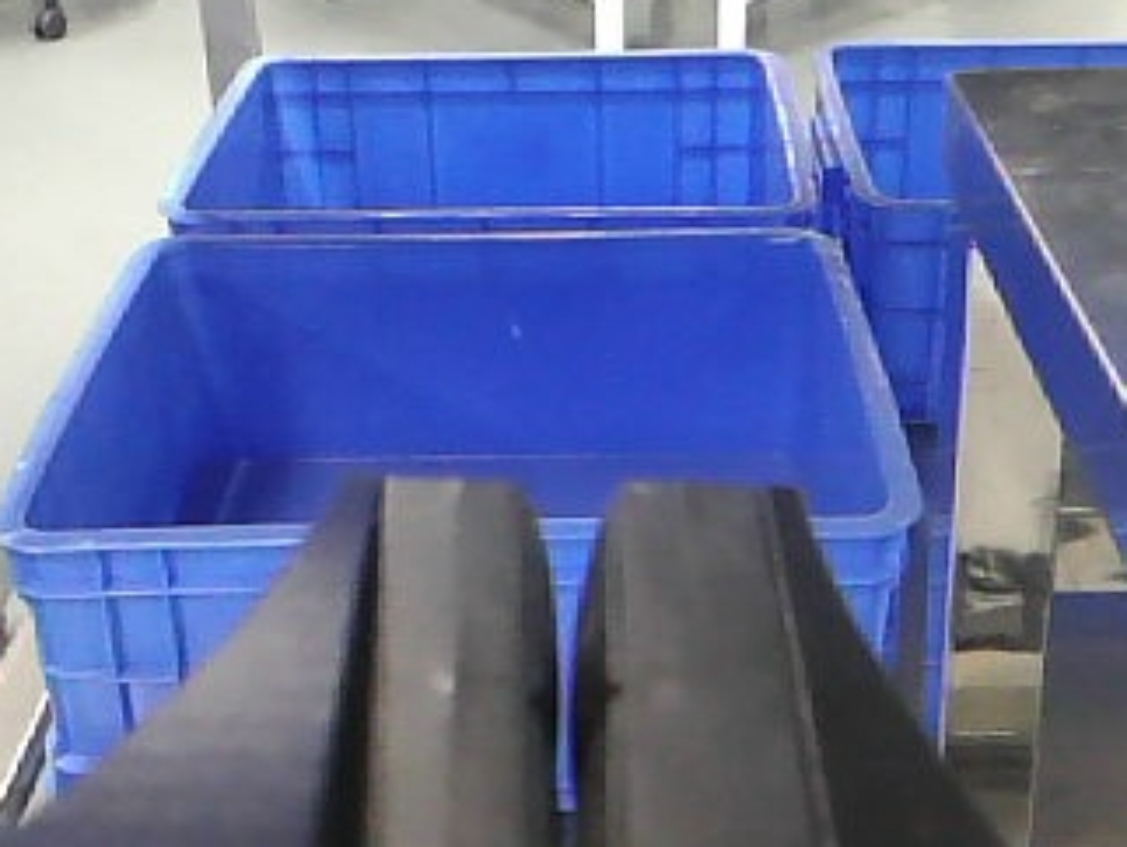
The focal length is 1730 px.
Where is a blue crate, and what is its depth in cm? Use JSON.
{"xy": [561, 138], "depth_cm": 134.4}
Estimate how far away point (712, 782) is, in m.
0.085
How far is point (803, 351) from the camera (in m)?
1.036
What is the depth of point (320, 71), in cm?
134.8
